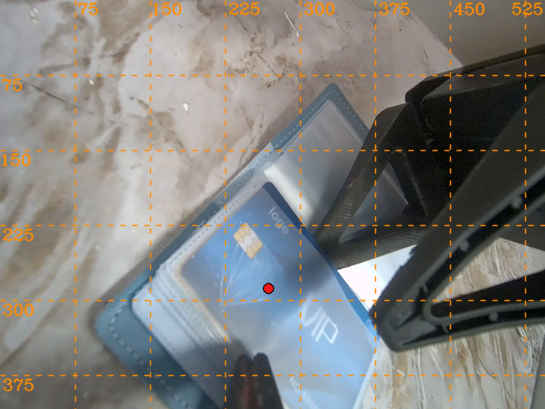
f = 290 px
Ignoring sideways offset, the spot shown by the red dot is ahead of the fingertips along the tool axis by 2.0cm.
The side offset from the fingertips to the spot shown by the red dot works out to 0.6cm to the right.
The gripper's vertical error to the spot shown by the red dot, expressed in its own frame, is 1.5cm up.
